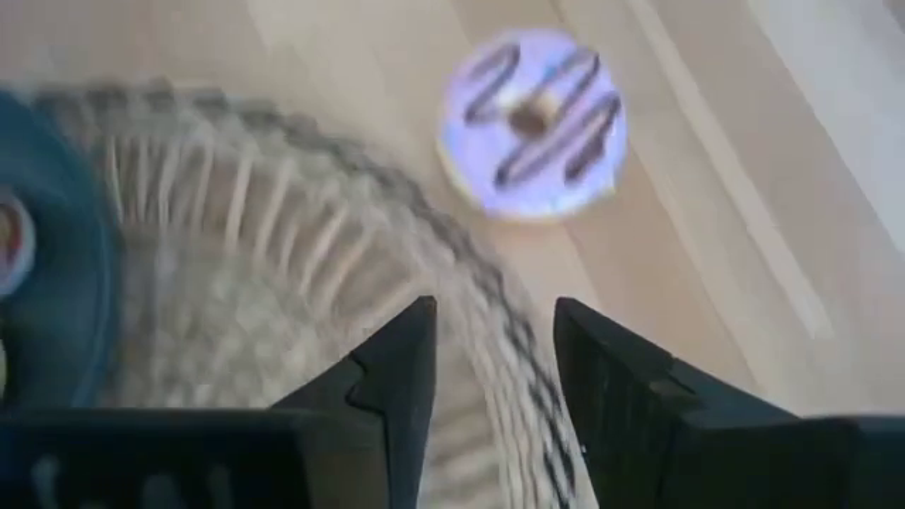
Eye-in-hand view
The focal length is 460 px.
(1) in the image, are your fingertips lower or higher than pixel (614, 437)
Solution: higher
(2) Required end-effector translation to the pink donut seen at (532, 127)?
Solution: right: 2.3 centimeters; up: 3.7 centimeters; forward: 10.1 centimeters
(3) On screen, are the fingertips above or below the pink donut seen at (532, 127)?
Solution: below
